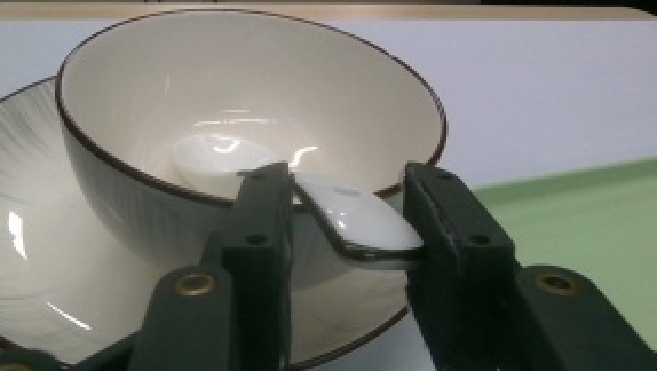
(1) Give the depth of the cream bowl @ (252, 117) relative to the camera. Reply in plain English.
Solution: From the viewpoint of this photo, the cream bowl @ (252, 117) is 20 centimeters away.
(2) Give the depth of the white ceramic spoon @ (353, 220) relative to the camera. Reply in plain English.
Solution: From the viewpoint of this photo, the white ceramic spoon @ (353, 220) is 9 centimeters away.
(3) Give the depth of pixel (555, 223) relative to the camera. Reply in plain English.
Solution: From the viewpoint of this photo, pixel (555, 223) is 24 centimeters away.
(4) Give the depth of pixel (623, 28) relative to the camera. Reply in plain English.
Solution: From the viewpoint of this photo, pixel (623, 28) is 53 centimeters away.
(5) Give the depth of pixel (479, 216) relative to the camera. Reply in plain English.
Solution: From the viewpoint of this photo, pixel (479, 216) is 8 centimeters away.
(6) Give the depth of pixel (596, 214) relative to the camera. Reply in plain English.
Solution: From the viewpoint of this photo, pixel (596, 214) is 25 centimeters away.
